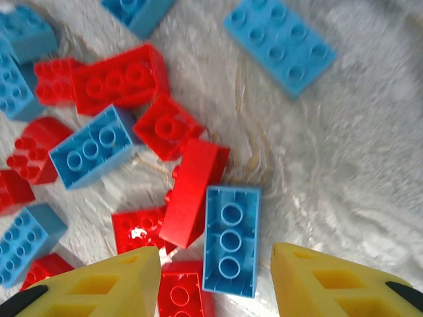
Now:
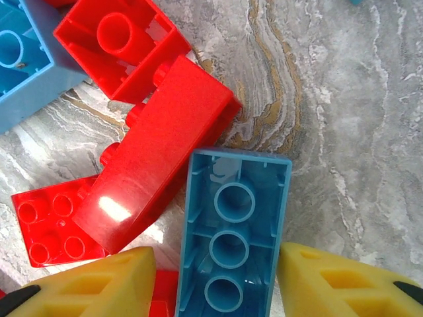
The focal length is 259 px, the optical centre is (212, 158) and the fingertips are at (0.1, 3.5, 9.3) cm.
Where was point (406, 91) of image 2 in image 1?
[327, 146]
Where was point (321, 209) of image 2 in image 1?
[287, 217]
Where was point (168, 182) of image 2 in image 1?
[199, 207]
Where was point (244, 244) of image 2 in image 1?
[238, 237]
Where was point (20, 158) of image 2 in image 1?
[103, 195]
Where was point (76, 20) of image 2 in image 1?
[144, 121]
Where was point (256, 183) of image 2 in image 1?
[243, 203]
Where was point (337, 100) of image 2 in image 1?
[289, 152]
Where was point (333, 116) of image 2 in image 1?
[288, 162]
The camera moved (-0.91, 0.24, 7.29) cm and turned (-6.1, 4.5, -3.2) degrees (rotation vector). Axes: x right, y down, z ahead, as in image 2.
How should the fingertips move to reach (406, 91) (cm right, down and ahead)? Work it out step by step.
Match in image 1: (327, 146)
Lens distortion: small
Without the rotation = (327, 146) rotated by (6.1, -4.5, 3.2) degrees = (306, 125)
Disparity in x = 306 - 406 = -100 px
Pixels from centre = 306 - 212 = 94 px
Depth = (focal length × move right - pixels from centre × move ahead) / disparity = (259 × (-0.91) - 94 × 7.29) / (-100) = (-235.69 - 685.26) / (-100) = -920.95 / (-100) = 9.2 cm
Right of the camera = (x - centre x) × depth / focal length = (406 - 212) × 9.2 / 259 = 6.9 cm
Down from the camera = (y - centre y) × depth / focal length = (91 - 158) × 9.2 / 259 = -2.4 cm
Offset = (right, down, depth) - fingertips = (6.9, -2.4, 9.2) - (0.1, 3.5, 9.3) = (6.8, -5.9, -0.1) cm
Between the fingers? no
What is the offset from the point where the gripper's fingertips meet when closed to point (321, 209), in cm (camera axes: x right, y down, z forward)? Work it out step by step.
Match in image 1: (287, 217)
Lens distortion: small
Without the rotation = (287, 217) rotated by (6.1, -4.5, 3.2) degrees = (262, 191)
Disparity in x = 262 - 321 = -59 px
Pixels from centre = 262 - 212 = 50 px
Depth = (focal length × move right - pixels from centre × move ahead) / disparity = (259 × (-0.91) - 50 × 7.29) / (-59) = (-235.69 - 364.5) / (-59) = -600.19 / (-59) = 10.2 cm
Right of the camera = (x - centre x) × depth / focal length = (321 - 212) × 10.2 / 259 = 4.3 cm
Down from the camera = (y - centre y) × depth / focal length = (209 - 158) × 10.2 / 259 = 2.0 cm
Offset = (right, down, depth) - fingertips = (4.3, 2.0, 10.2) - (0.1, 3.5, 9.3) = (4.2, -1.5, 0.9) cm
Between the fingers? maybe
